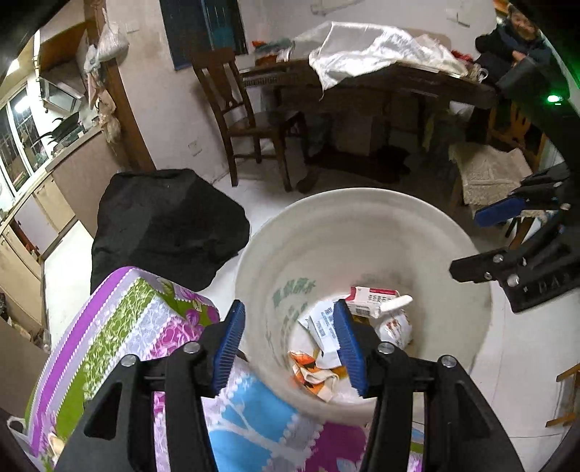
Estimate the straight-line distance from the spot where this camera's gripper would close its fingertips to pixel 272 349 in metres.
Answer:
0.142

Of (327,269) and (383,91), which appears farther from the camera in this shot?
(383,91)

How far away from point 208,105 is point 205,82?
1.019ft

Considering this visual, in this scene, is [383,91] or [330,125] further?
[330,125]

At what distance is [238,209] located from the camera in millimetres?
1165

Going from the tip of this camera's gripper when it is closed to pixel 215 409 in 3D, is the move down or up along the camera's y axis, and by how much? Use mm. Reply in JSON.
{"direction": "down", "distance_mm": 121}

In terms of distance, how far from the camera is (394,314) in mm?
284

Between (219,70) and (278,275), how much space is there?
4.486 feet

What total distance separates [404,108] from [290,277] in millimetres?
1575

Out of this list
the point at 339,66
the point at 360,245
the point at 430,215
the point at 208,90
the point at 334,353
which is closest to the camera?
the point at 430,215

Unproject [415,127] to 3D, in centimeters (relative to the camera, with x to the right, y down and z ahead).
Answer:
(89.8, -84.8, 121.8)

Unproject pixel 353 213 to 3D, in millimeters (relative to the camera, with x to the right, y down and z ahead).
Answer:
(81, -42, 268)

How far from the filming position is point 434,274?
0.238 m

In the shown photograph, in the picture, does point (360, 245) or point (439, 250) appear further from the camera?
point (360, 245)

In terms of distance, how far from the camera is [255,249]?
0.224m

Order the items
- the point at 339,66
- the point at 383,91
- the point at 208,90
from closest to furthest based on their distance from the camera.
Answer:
the point at 339,66, the point at 383,91, the point at 208,90

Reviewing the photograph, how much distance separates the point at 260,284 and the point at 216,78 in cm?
133.9

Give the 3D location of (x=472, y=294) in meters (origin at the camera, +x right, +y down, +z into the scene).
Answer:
(0.185, 0.047, 0.164)

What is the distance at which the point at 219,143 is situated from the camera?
1.438 meters

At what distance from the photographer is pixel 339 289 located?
1.269 feet

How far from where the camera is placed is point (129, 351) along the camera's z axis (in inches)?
8.14

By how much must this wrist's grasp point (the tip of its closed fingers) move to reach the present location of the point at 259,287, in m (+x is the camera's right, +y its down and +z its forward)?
(-0.032, 0.009, 0.110)

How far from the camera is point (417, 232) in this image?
24.1cm

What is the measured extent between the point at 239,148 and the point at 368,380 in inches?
68.40

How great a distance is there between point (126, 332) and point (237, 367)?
17.4 cm

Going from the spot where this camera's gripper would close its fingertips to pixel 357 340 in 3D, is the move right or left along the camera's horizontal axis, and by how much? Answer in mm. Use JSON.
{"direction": "right", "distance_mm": 28}

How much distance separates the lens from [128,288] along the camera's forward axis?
0.906ft
